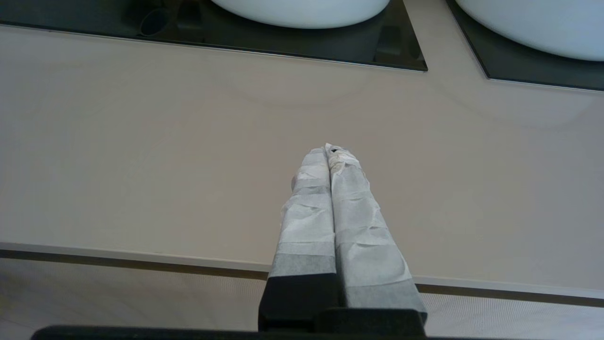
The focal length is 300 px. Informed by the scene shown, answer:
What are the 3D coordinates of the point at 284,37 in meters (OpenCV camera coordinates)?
(-0.026, -0.185, 0.417)

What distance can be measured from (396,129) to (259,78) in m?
0.171

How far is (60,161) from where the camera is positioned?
0.275 metres

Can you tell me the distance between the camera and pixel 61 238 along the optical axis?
9.19 inches

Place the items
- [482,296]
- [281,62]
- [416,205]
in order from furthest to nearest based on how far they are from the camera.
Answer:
[281,62] > [416,205] > [482,296]

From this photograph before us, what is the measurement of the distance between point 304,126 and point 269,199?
0.317 feet

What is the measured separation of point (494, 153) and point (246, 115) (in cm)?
26.8

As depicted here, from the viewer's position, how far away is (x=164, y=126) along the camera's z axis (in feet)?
1.014

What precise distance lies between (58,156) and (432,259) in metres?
0.344

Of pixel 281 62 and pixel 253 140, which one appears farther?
pixel 281 62

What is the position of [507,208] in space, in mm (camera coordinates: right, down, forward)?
(190, 35, 282)

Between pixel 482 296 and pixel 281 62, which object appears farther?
pixel 281 62

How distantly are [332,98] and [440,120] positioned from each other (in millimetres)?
125

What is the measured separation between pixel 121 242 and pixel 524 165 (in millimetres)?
386

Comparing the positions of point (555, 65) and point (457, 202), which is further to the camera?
point (555, 65)

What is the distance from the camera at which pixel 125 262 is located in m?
0.229

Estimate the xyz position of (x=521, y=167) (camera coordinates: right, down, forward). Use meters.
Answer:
(0.226, -0.004, 0.313)

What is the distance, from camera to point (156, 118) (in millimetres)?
315

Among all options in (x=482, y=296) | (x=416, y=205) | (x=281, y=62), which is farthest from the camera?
(x=281, y=62)

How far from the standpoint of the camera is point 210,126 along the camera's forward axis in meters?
0.314

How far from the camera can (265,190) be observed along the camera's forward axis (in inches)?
10.80

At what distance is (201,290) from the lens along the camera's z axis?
233 millimetres

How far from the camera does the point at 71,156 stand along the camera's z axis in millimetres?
279
